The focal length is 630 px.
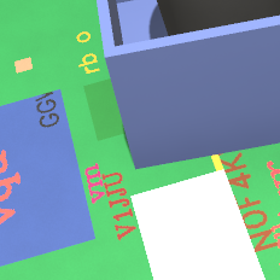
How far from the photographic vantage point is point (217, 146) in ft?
0.939

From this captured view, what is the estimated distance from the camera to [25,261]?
10.95 inches

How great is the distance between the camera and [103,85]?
1.048ft

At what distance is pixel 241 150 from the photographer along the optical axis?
0.292m
